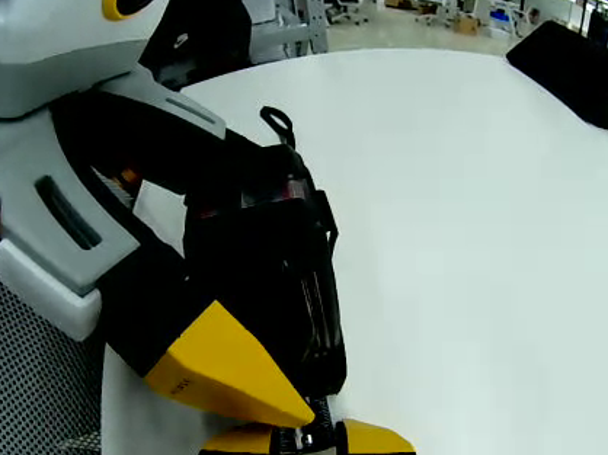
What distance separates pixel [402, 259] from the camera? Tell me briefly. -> Pixel [402, 259] sits 16.7 centimeters from the camera.
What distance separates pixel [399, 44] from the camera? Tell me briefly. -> Pixel [399, 44] sits 239.5 centimeters from the camera.
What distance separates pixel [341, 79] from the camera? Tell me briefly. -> Pixel [341, 79] sits 34.0 centimeters from the camera.
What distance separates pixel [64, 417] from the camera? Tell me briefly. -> Pixel [64, 417] sits 12.0 centimeters from the camera.
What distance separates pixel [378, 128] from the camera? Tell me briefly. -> Pixel [378, 128] sits 25.6 centimeters from the camera.
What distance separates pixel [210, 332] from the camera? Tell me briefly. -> Pixel [210, 332] sits 7.2 centimeters from the camera.
